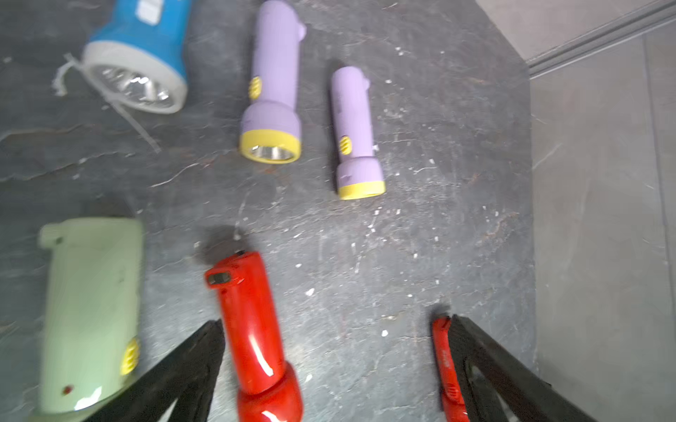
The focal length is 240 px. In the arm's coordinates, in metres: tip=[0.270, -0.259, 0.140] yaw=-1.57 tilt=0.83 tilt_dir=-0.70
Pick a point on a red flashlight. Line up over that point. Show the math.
Red flashlight: at (268, 396)
Going straight down, the gripper lands at: (265, 292)
Error right in the image ≈ 0.005 m
Error up in the image ≈ -0.065 m
Image right, in the arm's axes = (cos(yaw), sin(yaw)) = (cos(-1.57), sin(-1.57)) = (0.001, -1.000)
Image up, in the arm's axes = (-sin(yaw), cos(yaw)) = (1.000, 0.001)
Move = error right * image right + error up * image up = 0.005 * (0.001, -1.000) + (-0.065) * (1.000, 0.001) = (-0.065, -0.005) m
Goal = tip + move = (0.270, -0.259) + (-0.065, -0.005) = (0.205, -0.264) m
Length of the move = sqrt((-0.065)^2 + (-0.005)^2) = 0.065 m
Lined up already (within 0.02 m)? 0.065 >= 0.02, so no
